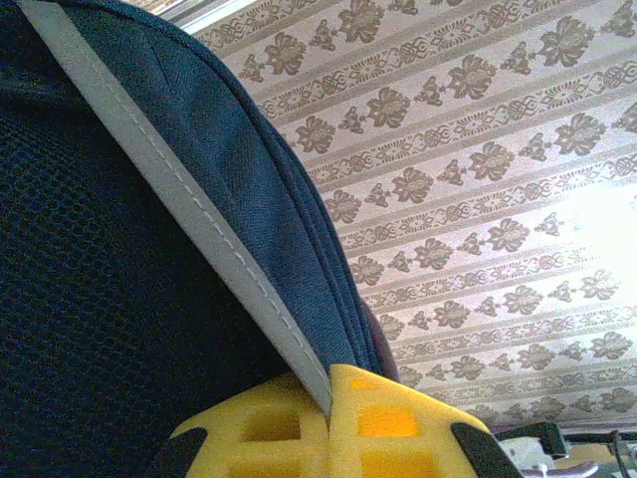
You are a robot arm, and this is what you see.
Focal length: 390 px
Taking the student bag at (109,299) as the reference, how far behind it is the spot at (447,87) in depth? A rough figure will do. Reply in plain English.
Answer: I'd say 54 cm.
Please compare the spot at (361,278) and the spot at (144,350) and say which is nearer to the camera. Reply in plain English.
Answer: The spot at (144,350) is nearer.
Which one is closer up, the spot at (426,100) or the spot at (575,359)? Reply in plain English.
Answer: The spot at (426,100) is the nearer one.
From the camera's point of view, is the spot at (425,112) or the spot at (511,340) farther away? Reply in plain English.
Answer: That's the spot at (511,340).
If you measured straight from the spot at (511,340) to the spot at (426,100) with a ruler, what would you get? A rough figure will do. Reply in plain English.
Answer: Roughly 51 cm in a straight line.
